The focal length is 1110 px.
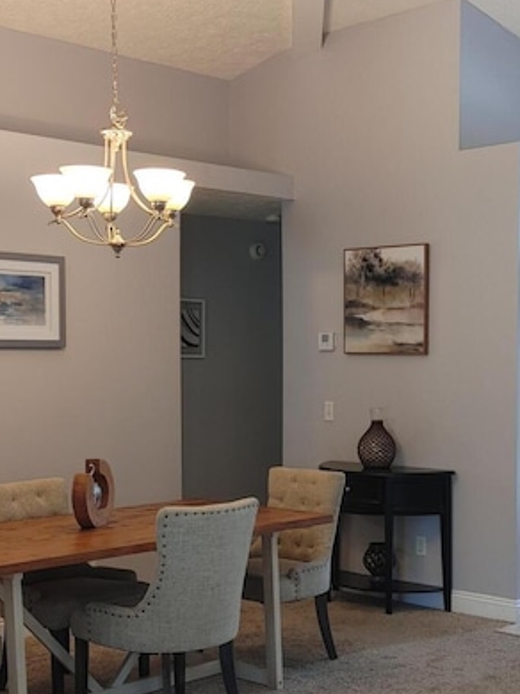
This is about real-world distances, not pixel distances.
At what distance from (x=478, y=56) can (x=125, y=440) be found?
9.28 ft

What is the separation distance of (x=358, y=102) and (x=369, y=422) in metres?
1.84

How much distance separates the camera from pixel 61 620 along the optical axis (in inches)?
170

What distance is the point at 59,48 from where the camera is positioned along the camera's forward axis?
6.23 metres

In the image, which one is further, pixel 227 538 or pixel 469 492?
pixel 469 492

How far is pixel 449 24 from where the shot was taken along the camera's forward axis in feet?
19.8

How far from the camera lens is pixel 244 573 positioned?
14.2 ft

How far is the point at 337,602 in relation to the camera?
6.35 metres

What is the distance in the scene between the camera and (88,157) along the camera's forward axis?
6.01 meters

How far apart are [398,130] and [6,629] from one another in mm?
3743

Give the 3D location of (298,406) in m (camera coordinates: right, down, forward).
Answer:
(0.24, 0.37, 6.82)

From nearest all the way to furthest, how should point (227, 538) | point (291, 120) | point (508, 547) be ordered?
point (227, 538), point (508, 547), point (291, 120)

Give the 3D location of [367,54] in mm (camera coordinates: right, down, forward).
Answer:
(617, -1651, 6443)

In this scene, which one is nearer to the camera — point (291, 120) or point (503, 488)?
point (503, 488)

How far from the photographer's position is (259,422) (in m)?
8.33

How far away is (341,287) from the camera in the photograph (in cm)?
659

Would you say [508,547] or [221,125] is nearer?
[508,547]

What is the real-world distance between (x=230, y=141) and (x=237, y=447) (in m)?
2.28

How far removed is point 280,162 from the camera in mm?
6923

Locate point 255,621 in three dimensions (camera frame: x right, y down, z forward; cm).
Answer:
(-2, 150, 592)

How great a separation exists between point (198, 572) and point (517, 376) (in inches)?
98.8

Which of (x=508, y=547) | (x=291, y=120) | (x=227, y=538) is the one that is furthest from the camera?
(x=291, y=120)

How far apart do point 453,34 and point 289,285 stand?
5.81 feet
